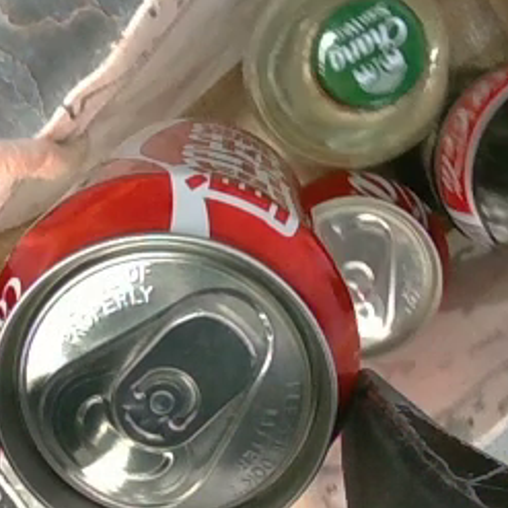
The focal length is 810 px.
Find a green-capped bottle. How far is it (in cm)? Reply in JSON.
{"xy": [346, 56], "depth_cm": 18.8}
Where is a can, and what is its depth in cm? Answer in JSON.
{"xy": [173, 338], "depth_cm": 12.6}
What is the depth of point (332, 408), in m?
0.130
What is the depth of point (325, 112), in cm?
23.3
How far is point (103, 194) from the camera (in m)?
0.130
